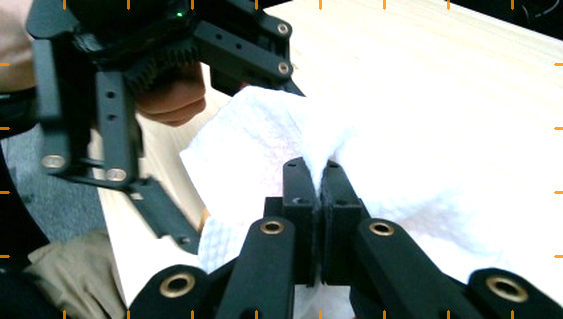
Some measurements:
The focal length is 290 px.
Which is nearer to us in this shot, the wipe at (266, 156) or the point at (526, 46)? the wipe at (266, 156)
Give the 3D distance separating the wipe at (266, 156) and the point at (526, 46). ~45.9 cm
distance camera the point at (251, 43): ~15.5 cm
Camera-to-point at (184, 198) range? ~25.2 cm
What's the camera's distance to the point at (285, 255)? ~5.9 cm
